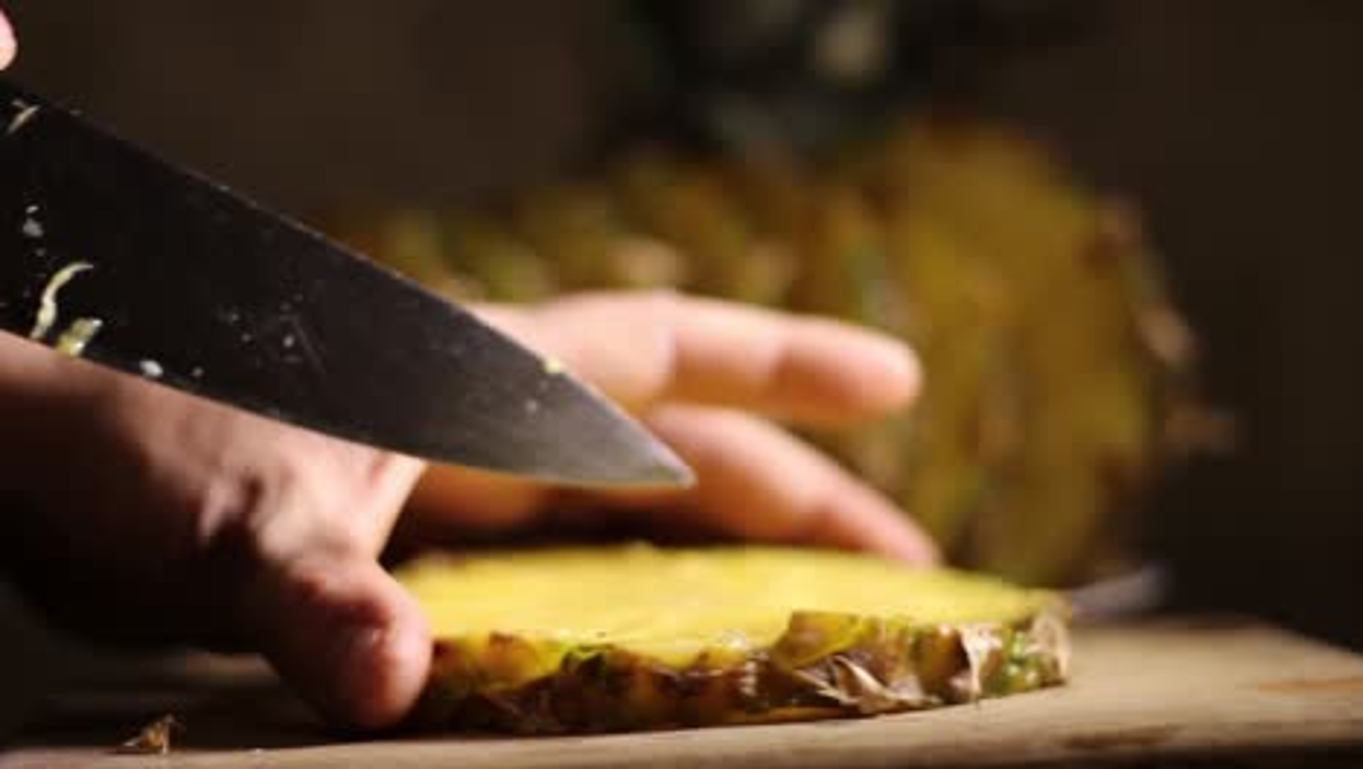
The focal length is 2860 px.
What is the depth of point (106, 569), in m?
0.516
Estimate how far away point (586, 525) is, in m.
0.644
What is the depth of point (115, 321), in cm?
47.0
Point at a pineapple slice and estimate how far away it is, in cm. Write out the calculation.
Location: (720, 639)
Opposite edges: (441, 639), (1064, 633)
Apparent span = sqrt((1064 - 441)^2 + (639 - 633)^2) = 623 px
Physical span: about 10.5 cm
Depth = focal length * physical span / apparent span = 2860 * 10.5 / 623 = 48.2 cm
